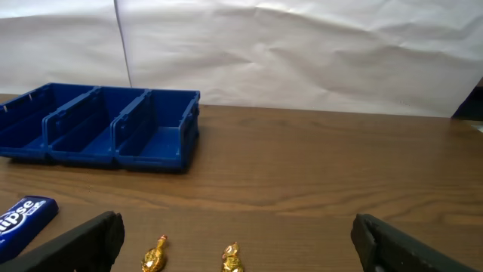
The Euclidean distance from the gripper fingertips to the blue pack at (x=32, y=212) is 29 cm.
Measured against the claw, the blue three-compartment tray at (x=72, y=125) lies left.
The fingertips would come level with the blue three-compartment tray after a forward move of 28 cm.
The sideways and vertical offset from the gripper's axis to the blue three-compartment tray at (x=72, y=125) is 27 cm left and 9 cm down.
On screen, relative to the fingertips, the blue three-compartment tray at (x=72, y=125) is higher.
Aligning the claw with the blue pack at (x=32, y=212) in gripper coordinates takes 23 cm left and 13 cm down.
